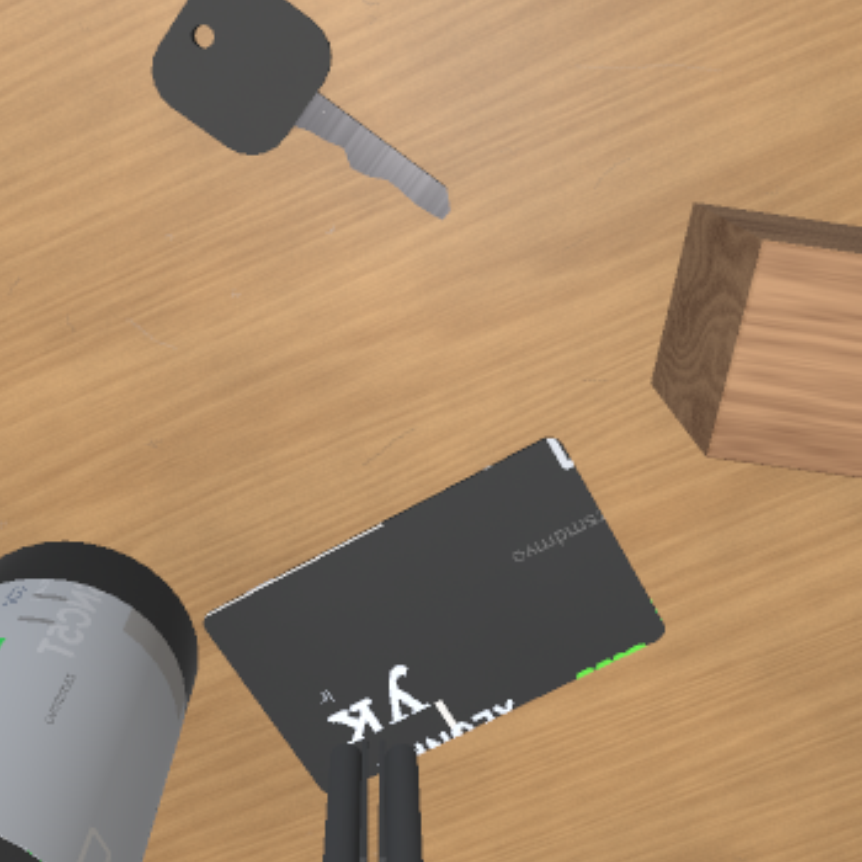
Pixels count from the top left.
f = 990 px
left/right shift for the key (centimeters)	1.9 to the left
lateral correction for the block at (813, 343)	right
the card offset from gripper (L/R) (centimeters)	1.3 to the right
